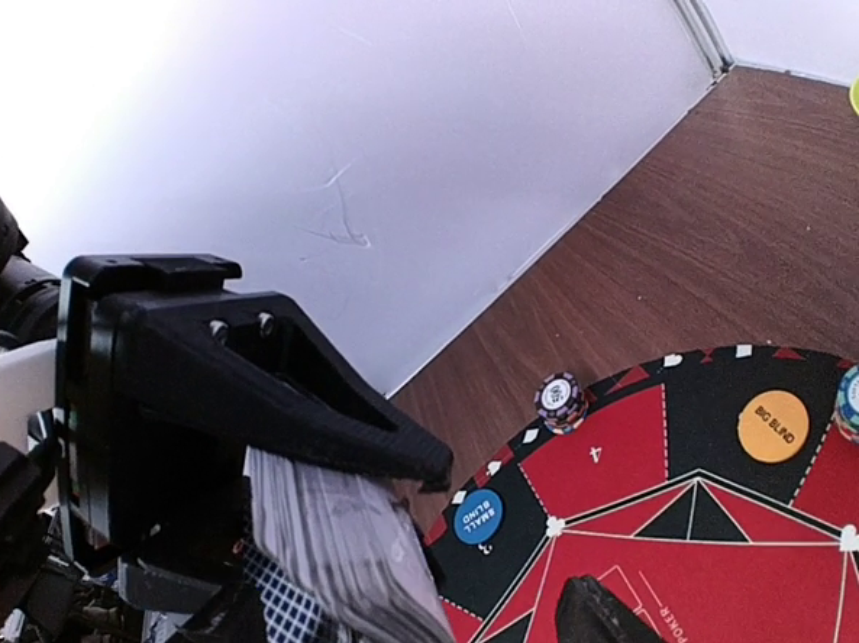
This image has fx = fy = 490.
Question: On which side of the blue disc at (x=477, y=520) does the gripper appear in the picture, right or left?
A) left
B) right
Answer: A

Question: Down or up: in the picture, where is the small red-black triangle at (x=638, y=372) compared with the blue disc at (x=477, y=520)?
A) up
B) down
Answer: A

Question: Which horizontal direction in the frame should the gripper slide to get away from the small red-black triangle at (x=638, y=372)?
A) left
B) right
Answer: A

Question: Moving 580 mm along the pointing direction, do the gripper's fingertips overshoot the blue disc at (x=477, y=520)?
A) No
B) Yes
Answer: B

